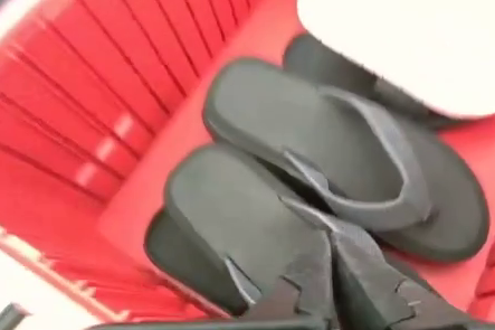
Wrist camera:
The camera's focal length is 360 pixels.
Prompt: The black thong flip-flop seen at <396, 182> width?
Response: Approximately 9 cm

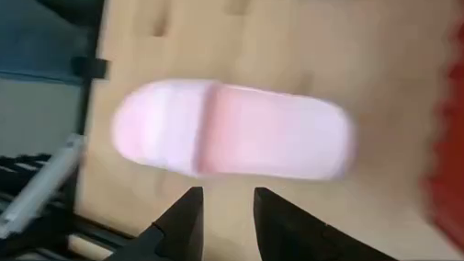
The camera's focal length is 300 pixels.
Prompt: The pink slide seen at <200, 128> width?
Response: Approximately 9 cm

